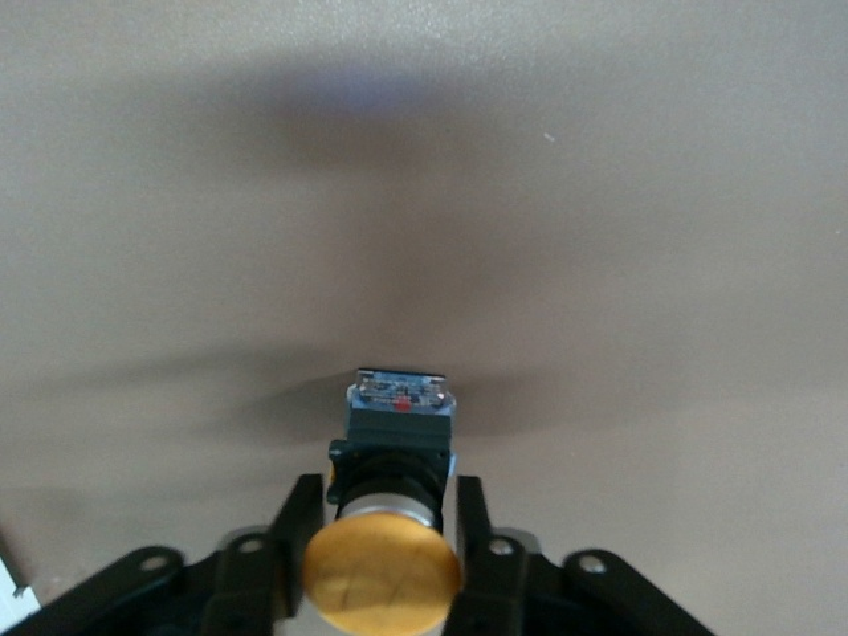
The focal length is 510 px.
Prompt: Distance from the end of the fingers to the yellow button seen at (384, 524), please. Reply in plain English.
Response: The gap from the gripper tips to the yellow button seen at (384, 524) is around 1.8 in.

